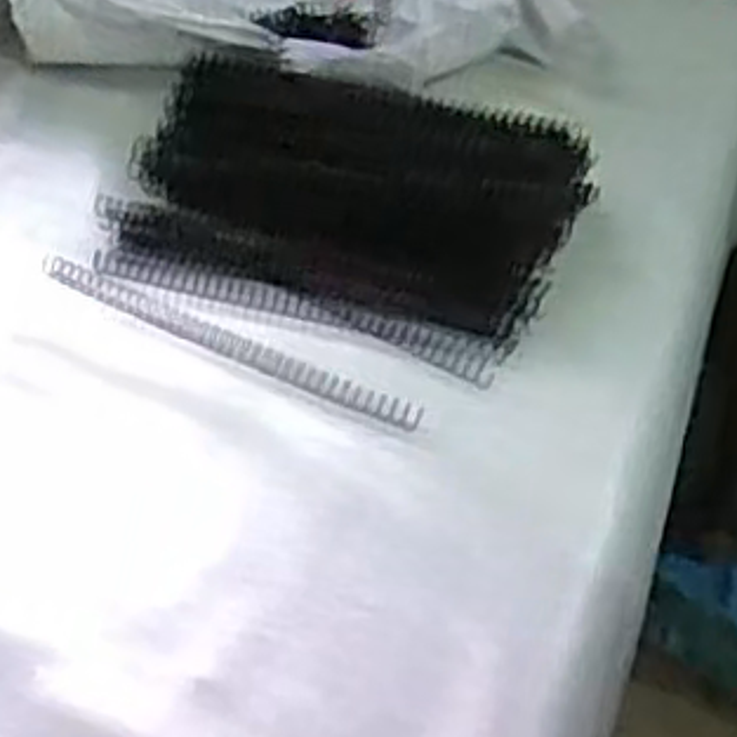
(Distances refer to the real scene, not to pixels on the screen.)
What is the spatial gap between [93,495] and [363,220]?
217 millimetres

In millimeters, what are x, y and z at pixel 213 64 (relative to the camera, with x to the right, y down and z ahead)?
(-91, -178, 800)

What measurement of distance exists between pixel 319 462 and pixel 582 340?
16.0 centimetres

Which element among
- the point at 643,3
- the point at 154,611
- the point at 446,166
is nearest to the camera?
the point at 154,611

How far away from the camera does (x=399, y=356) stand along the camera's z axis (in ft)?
2.21

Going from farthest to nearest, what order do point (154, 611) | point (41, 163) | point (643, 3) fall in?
point (643, 3)
point (41, 163)
point (154, 611)

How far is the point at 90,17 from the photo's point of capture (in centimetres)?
77.1

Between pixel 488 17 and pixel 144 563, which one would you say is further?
pixel 488 17

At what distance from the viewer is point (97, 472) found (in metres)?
0.61

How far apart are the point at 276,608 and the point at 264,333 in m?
0.17

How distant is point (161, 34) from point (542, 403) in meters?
0.32

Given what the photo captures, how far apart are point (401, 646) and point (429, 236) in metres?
0.24

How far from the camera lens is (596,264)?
0.74 m

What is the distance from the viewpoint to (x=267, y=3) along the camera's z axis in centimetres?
95.3

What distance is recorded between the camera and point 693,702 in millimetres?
1555

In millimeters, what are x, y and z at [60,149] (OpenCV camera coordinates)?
(-184, -131, 815)

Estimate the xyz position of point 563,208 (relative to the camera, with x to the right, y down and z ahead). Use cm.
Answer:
(10.2, -8.4, 72.7)

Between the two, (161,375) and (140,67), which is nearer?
(161,375)

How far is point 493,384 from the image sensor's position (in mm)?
661

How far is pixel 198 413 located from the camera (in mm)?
635

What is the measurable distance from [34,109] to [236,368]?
29.6 centimetres

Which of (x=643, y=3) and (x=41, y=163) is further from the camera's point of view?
(x=643, y=3)

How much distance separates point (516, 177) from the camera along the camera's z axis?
28.61 inches
